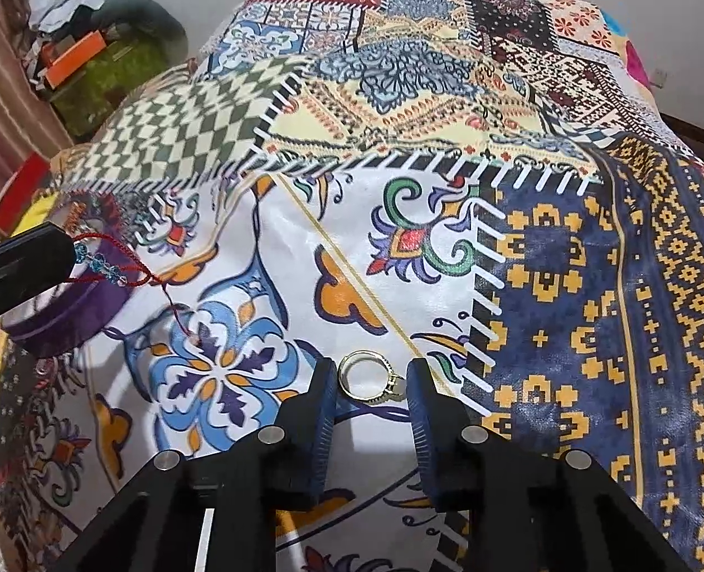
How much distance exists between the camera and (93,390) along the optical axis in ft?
0.423

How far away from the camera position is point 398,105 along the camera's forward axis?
0.175 m

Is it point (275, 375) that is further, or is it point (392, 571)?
point (275, 375)

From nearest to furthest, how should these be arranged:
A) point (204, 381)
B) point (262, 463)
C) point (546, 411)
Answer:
point (262, 463)
point (546, 411)
point (204, 381)

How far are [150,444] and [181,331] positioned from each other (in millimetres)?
53

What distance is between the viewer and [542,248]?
0.395 ft

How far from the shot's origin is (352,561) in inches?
3.36

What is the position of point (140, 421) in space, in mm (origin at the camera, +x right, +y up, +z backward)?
(-92, -58, -120)

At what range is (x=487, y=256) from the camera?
0.126m

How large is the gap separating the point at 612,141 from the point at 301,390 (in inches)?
9.33

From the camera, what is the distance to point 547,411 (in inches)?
4.20

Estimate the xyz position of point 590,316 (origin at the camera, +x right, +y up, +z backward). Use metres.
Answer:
(0.096, -0.012, -0.115)

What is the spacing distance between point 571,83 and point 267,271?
0.470m

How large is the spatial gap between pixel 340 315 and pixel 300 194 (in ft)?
0.178

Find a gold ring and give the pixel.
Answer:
[371,377]

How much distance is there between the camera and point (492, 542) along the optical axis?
1.73 inches

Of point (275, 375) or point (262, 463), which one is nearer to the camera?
point (262, 463)

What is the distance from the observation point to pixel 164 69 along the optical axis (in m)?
1.239
